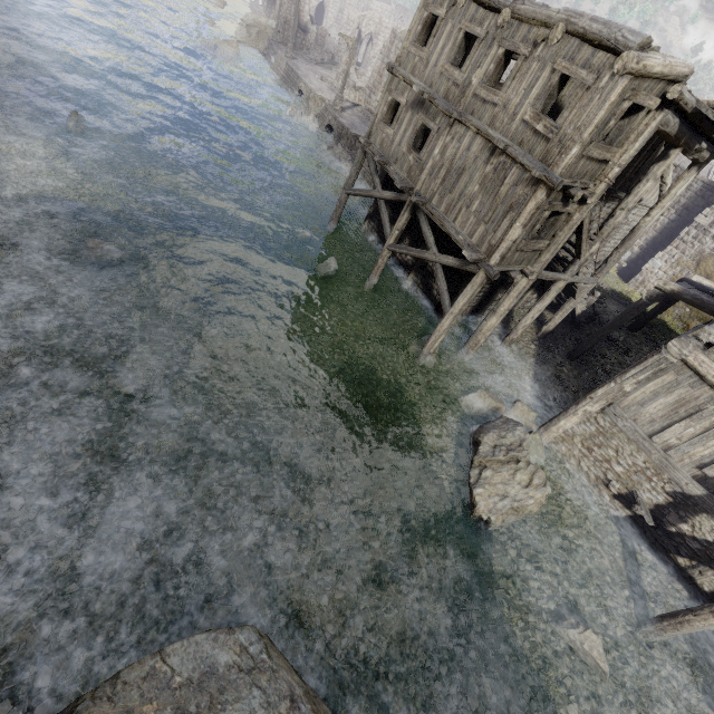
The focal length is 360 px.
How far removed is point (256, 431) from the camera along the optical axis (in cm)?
965

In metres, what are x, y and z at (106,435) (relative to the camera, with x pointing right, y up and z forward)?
(-5.73, -1.80, 8.17)

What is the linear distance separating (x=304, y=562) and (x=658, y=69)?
13946mm

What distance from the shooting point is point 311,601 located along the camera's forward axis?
24.3 ft

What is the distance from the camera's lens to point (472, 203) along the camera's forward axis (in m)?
11.7

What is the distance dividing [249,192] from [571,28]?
1496cm

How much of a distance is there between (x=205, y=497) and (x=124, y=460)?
197 centimetres

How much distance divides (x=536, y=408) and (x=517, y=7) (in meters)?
12.8

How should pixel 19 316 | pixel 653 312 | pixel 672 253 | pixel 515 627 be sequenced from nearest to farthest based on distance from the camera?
pixel 515 627 → pixel 19 316 → pixel 653 312 → pixel 672 253

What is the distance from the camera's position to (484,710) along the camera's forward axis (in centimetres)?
715

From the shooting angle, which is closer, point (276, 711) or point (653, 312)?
point (276, 711)

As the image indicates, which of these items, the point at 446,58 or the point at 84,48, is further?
the point at 84,48

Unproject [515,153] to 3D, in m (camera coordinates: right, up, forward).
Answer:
(4.57, 5.86, 10.27)

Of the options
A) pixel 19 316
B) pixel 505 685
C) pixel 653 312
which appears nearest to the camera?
pixel 505 685

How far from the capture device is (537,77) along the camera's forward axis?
32.0 ft

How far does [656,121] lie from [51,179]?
20.2 meters

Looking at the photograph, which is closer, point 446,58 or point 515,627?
point 515,627

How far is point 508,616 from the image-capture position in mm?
8547

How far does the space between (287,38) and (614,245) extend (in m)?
48.6

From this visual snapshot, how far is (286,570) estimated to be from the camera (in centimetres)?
764

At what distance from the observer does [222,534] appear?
25.2 feet

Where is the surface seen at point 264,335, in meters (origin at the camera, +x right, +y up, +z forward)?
(-3.20, 0.76, 12.40)

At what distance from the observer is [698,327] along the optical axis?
10625 millimetres
